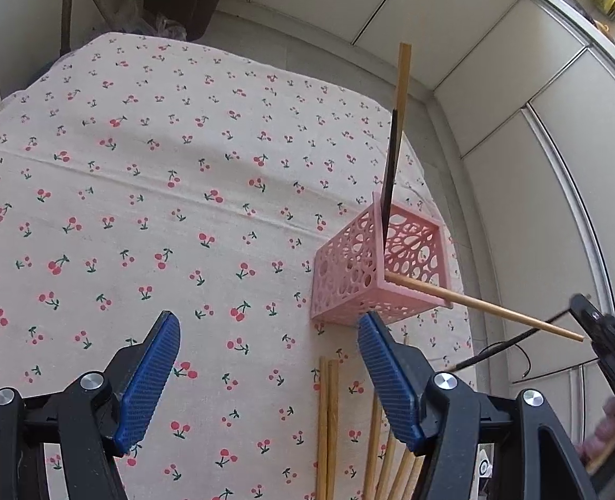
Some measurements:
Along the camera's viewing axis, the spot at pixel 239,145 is 31.6 cm out.
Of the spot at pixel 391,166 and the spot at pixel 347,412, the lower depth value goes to the spot at pixel 391,166.
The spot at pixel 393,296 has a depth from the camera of 21.8 cm.
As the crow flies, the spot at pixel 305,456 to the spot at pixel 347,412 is 5.5 cm.
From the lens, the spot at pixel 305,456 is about 23.0 cm away.
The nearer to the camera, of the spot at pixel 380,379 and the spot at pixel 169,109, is the spot at pixel 380,379.
